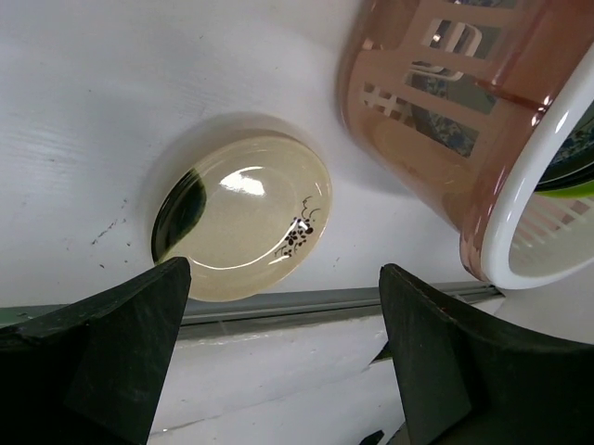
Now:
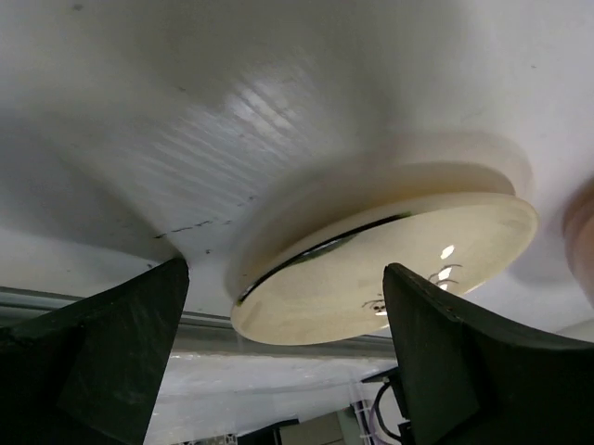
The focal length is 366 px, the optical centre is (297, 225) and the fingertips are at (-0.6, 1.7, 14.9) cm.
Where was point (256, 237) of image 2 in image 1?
[149, 224]
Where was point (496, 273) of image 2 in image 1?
[332, 191]
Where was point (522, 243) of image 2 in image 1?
[320, 166]
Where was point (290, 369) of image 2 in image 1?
[285, 343]
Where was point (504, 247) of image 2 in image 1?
[314, 170]
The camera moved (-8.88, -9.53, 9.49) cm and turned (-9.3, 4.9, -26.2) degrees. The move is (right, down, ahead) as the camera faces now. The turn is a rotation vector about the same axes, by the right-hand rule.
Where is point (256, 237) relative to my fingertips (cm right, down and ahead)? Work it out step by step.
In image 1: (149, 224)
Lens distortion: small
With the camera's turn undone = (149, 224) rotated by (9.3, -4.9, 26.2) degrees = (138, 87)
Parallax in y = 87 − 237 = -150 px
Pixels from centre = 87 − 225 = -138 px
Depth = (focal length × move down − pixels from centre × move ahead) / parallax = (366 × (-9.53) − (-138) × 9.49) / (-150) = (-3487.98 − (-1309.62)) / (-150) = -2178.36 / (-150) = 14.5 cm
Right of the camera = (x − centre x) × depth / focal length = (256 − 297) × 14.5 / 366 = -1.6 cm
Down from the camera = (y − centre y) × depth / focal length = (237 − 225) × 14.5 / 366 = 0.5 cm
Offset = (right, down, depth) − fingertips = (-1.6, 0.5, 14.5) − (-0.6, 1.7, 14.9) = (-1.0, -1.2, -0.4) cm
Would closing now pinch that exact spot? maybe
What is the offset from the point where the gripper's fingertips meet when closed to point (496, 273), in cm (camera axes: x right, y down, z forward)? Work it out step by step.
In image 1: (332, 191)
Lens distortion: small
With the camera's turn undone = (332, 191) rotated by (9.3, -4.9, 26.2) degrees = (327, 145)
Parallax in x = 327 − 496 = -169 px
Pixels from centre = 327 − 297 = 30 px
Depth = (focal length × move right − pixels from centre × move ahead) / parallax = (366 × (-8.88) − 30 × 9.49) / (-169) = (-3250.08 − 284.7) / (-169) = -3534.78 / (-169) = 20.9 cm
Right of the camera = (x − centre x) × depth / focal length = (496 − 297) × 20.9 / 366 = 11.4 cm
Down from the camera = (y − centre y) × depth / focal length = (273 − 225) × 20.9 / 366 = 2.7 cm
Offset = (right, down, depth) − fingertips = (11.4, 2.7, 20.9) − (-0.6, 1.7, 14.9) = (12.0, 1.0, 6.0) cm
Would closing now pinch that exact spot? no
